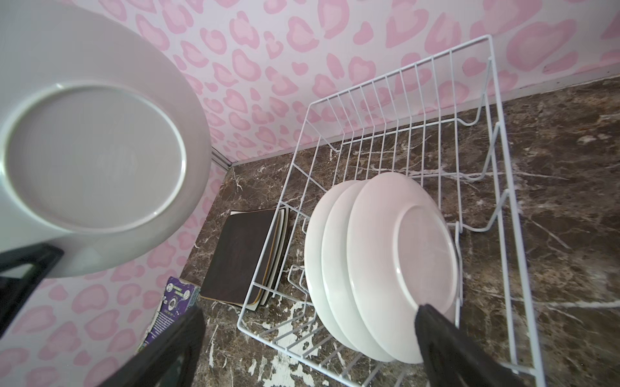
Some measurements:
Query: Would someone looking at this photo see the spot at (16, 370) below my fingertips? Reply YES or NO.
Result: YES
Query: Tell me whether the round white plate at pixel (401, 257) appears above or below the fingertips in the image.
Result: above
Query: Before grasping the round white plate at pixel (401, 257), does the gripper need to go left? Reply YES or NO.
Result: NO
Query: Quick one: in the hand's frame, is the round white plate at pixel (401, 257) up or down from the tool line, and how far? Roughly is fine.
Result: down: 6 cm
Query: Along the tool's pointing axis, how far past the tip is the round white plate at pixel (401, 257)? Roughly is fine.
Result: 10 cm
